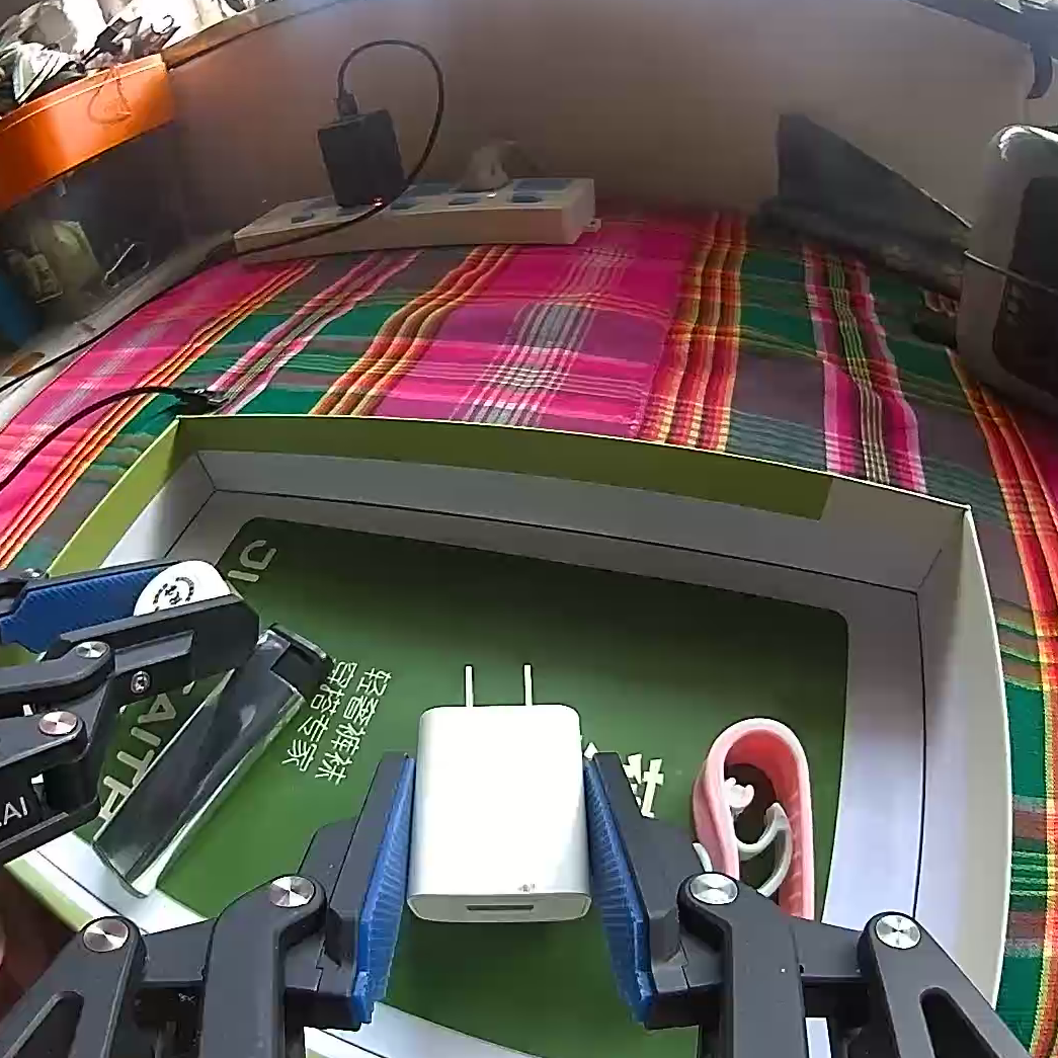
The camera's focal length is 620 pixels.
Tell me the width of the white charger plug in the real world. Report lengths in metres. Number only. 0.032
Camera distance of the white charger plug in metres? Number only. 0.109
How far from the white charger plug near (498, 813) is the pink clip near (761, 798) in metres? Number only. 0.052
